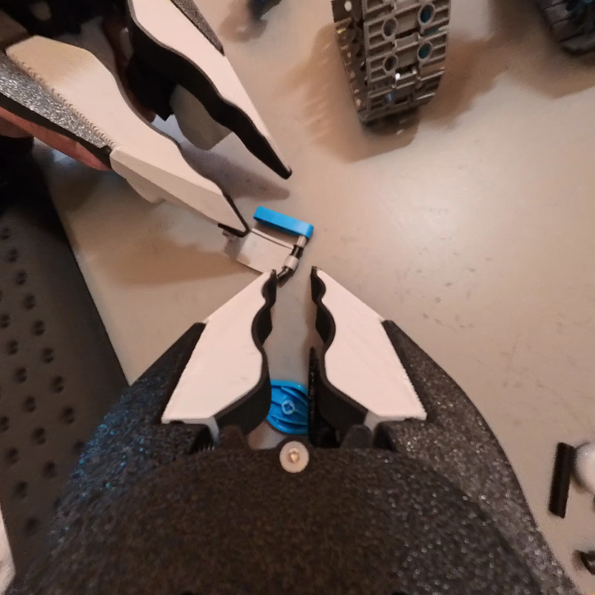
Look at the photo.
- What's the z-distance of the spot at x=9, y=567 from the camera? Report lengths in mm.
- The camera is 186 millimetres from the spot at x=9, y=567.
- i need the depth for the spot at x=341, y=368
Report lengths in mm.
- Its depth is about 75 millimetres.
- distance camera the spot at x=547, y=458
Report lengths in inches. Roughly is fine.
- I'd estimate 5 inches.
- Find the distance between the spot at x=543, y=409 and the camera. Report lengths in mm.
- About 121 millimetres from the camera.
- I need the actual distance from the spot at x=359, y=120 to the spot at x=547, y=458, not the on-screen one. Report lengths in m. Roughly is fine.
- About 0.21 metres, straight-line.
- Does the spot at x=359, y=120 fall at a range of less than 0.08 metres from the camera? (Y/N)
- N
